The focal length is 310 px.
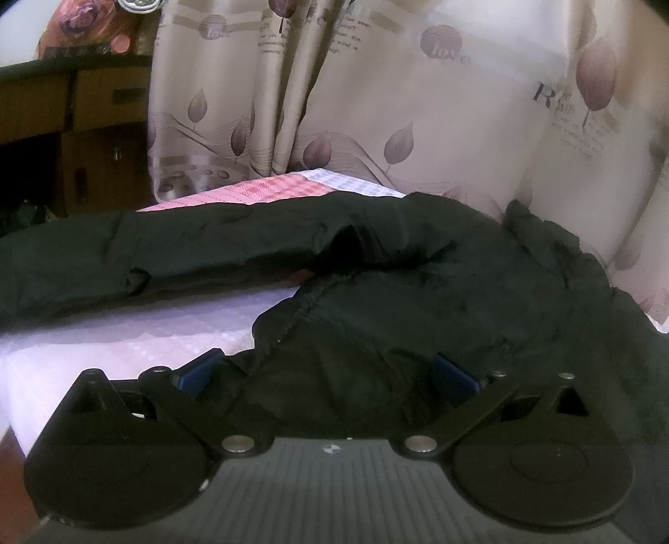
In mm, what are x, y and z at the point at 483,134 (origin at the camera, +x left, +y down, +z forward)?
(-267, -262, 475)

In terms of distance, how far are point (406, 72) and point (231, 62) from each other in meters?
0.41

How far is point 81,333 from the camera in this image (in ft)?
0.44

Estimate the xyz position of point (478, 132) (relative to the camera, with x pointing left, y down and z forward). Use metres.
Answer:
(-0.258, -0.265, 0.479)

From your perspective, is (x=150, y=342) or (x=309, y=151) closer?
(x=150, y=342)

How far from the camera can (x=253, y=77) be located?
1.911ft

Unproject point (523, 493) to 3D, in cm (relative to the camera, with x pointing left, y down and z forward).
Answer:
(-3.4, 3.9, 3.9)

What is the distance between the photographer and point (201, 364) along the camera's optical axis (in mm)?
107

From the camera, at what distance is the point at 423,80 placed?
1.537 ft

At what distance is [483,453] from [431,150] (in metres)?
0.57

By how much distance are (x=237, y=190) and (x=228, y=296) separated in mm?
225

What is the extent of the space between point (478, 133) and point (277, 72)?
385 mm

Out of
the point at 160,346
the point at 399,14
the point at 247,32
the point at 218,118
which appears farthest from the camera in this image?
the point at 218,118

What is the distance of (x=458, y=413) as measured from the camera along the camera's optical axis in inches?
2.81

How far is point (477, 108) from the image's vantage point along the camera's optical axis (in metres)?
0.46

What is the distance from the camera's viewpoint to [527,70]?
383 mm

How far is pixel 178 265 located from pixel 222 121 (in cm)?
66.7

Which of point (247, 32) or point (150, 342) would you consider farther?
point (247, 32)

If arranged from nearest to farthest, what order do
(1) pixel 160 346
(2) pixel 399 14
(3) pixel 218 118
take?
(1) pixel 160 346 < (2) pixel 399 14 < (3) pixel 218 118

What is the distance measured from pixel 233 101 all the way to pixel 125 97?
26.6 centimetres

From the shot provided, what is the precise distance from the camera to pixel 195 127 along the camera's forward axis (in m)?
0.67

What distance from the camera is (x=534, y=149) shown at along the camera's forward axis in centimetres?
43.2

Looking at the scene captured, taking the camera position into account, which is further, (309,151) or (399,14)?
(309,151)
